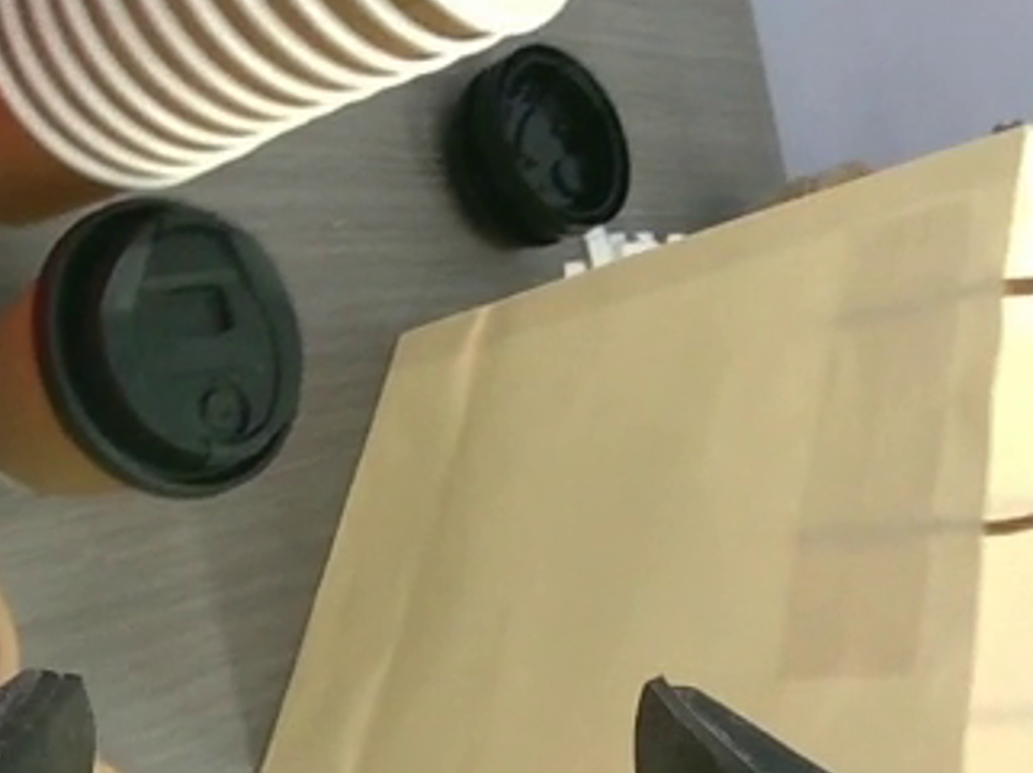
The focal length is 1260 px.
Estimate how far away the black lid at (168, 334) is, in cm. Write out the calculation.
Actual span ≈ 8.2 cm
Edge pixels: (168, 203), (168, 495)
Span in pixels = 495 − 203 = 292 px
Distance = focal length × actual span / span in pixels = 1260 × 8.2 / 292 = 35.4 cm
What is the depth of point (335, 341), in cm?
53.6
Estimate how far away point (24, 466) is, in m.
0.393
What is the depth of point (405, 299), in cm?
56.9
